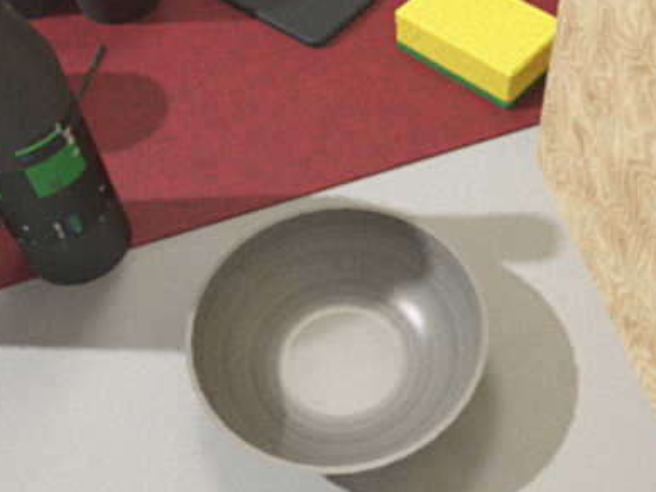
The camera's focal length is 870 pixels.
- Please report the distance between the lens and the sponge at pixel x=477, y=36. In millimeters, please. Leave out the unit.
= 546
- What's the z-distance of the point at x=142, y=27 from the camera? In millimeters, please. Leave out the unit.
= 625
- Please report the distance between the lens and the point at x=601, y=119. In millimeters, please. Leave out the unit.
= 413
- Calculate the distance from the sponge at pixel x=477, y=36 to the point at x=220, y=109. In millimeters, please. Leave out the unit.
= 173
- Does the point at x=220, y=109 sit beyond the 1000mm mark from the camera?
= No.
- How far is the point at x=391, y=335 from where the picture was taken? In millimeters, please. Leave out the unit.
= 466
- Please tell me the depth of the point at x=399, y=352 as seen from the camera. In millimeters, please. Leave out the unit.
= 460
